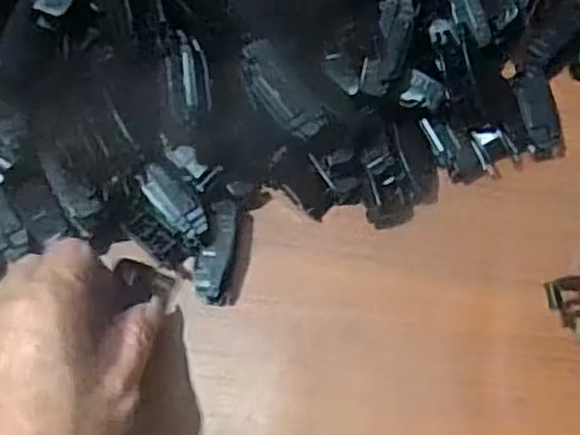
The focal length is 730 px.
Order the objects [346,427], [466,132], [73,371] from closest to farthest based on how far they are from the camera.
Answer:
1. [73,371]
2. [346,427]
3. [466,132]

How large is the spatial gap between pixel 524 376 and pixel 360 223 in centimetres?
10.7

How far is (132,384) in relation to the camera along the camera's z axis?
287 millimetres

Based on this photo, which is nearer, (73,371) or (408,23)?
(73,371)

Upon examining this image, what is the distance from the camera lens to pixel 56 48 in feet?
1.070

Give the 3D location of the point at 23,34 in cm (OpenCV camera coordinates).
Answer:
(-11.8, -8.1, 32.8)

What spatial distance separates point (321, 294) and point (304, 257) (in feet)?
0.068

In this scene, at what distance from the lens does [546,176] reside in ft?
1.234

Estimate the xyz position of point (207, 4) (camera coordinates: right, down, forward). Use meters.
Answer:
(-0.038, -0.097, 0.337)

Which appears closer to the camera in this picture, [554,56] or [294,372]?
[294,372]

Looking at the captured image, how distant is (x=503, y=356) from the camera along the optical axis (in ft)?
1.102

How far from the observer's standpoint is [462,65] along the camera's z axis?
0.354 meters

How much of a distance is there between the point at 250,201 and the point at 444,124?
10.5 cm

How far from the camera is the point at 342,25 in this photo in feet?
1.129

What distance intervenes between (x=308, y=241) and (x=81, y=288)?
117 mm

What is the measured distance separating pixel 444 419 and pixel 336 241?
99 millimetres

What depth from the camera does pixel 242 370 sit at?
13.35 inches

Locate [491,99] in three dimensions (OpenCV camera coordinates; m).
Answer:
(0.102, -0.060, 0.366)

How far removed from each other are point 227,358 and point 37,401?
10.3cm

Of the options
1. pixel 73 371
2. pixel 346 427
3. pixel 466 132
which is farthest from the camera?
pixel 466 132

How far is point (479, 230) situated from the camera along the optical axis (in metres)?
0.361

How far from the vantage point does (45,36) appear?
0.325 meters
